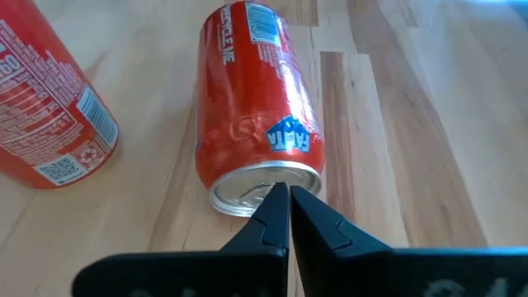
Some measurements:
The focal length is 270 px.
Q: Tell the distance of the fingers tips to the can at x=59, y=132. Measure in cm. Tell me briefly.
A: I'd put it at 12.0 centimeters.
